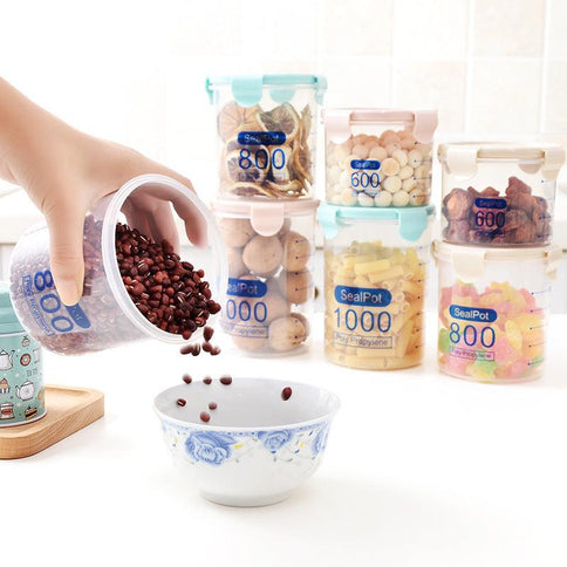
How much does the teal container lid at x=258, y=82 measure along its longest side in m?

0.11

How much does the container with pink lid at x=268, y=273 measure along its longest side in m?

0.14

How much does the white container lid at x=483, y=257 measure along its longest side in m?

0.10

How much does the yellow pasta in container measure along its longest side in m?

0.14

is the yellow pasta in container thinner than 0.055 m across

no

Which has the lower depth value, the container with pink lid at x=268, y=273 or the white ceramic bowl?

white ceramic bowl

I need the width of the white ceramic bowl. [m]

0.10

